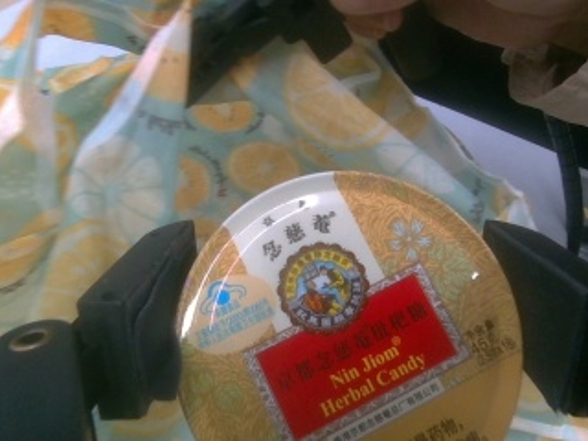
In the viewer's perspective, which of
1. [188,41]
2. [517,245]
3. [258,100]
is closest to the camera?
[517,245]

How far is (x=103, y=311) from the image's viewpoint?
0.203 feet

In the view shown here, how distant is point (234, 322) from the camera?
0.067 meters

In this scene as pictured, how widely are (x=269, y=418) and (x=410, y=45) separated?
0.181m

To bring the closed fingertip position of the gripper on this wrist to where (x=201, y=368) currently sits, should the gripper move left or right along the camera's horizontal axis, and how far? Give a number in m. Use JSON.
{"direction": "left", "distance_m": 0.027}

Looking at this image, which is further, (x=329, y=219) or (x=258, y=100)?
(x=258, y=100)

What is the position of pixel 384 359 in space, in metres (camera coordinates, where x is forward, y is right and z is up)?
(0.066, 0.015, -0.023)

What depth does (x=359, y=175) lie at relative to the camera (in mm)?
74

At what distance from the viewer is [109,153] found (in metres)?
0.144

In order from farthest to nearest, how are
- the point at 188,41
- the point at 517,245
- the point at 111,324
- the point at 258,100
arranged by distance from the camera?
the point at 258,100 > the point at 188,41 > the point at 517,245 > the point at 111,324

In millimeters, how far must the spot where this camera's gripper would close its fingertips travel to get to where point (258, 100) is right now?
87

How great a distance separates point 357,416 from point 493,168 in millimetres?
313

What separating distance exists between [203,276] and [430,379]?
0.138 ft

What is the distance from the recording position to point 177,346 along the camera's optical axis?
0.075 metres

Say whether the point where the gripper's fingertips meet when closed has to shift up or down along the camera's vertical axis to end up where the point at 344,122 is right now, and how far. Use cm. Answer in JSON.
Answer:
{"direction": "up", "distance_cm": 4.8}

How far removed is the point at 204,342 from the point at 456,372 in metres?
0.042

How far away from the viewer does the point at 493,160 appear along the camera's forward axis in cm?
33.3

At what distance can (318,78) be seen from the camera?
0.162 meters

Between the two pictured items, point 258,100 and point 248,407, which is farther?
point 258,100

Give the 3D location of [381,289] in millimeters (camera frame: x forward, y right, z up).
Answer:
(68, 15, -12)

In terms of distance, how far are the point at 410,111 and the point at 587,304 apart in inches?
5.55

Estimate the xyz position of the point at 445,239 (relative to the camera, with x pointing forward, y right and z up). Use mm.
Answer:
(70, 27, -3)

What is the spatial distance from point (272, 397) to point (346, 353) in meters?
0.014

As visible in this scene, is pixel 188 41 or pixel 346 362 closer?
pixel 346 362

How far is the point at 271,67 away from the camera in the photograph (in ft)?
0.538

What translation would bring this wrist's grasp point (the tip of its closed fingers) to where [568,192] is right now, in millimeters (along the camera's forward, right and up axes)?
(184, 197, 29)

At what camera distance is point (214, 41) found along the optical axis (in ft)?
0.512
